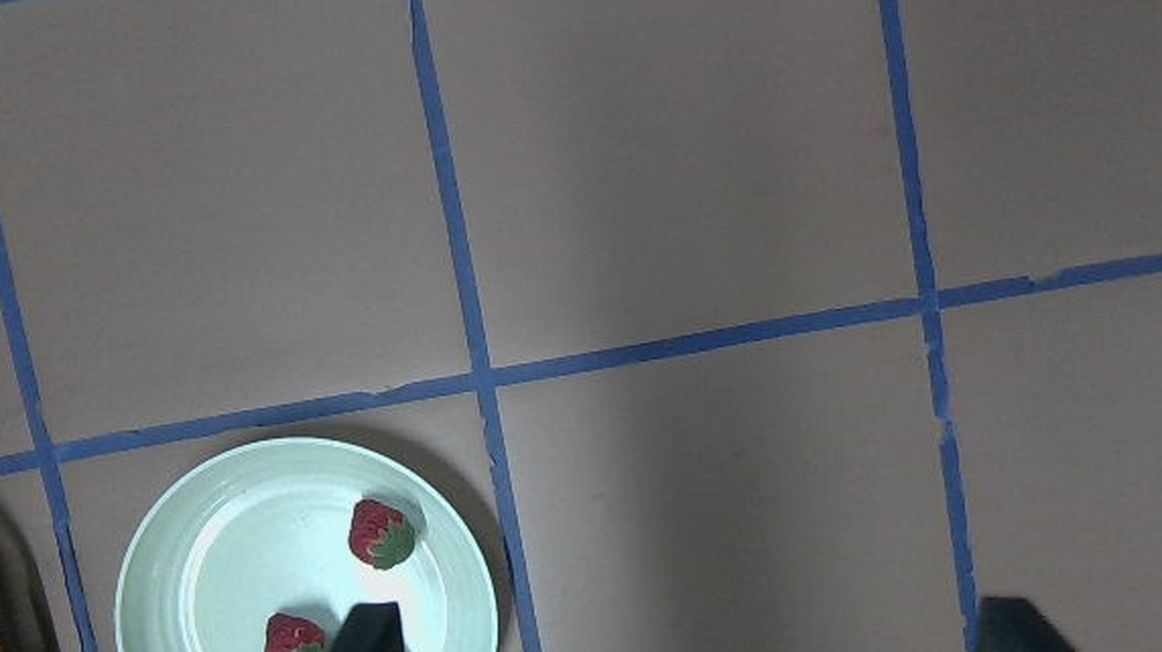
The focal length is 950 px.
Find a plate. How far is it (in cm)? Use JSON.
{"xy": [244, 541], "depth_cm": 50.6}
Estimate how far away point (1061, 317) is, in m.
0.499
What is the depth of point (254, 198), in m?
0.491
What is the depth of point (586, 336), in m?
0.499
